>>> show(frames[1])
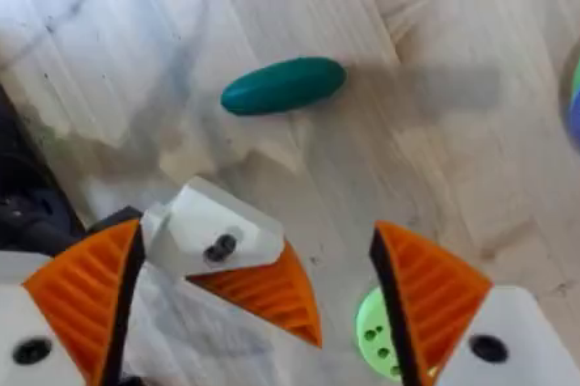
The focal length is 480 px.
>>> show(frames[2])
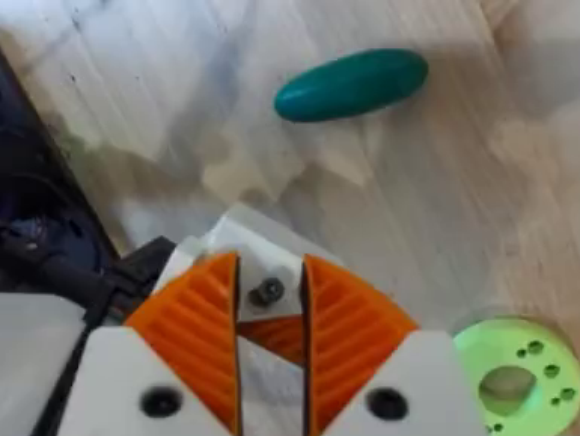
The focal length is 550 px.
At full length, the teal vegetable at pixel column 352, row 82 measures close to 8.9 centimetres.
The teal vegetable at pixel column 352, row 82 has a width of 3.3 centimetres.
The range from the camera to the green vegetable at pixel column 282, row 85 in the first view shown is 32.7 centimetres.
